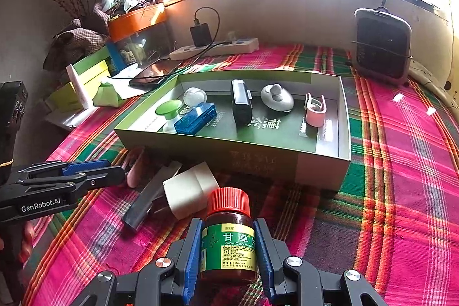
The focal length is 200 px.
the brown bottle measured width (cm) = 2.8
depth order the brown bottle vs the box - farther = box
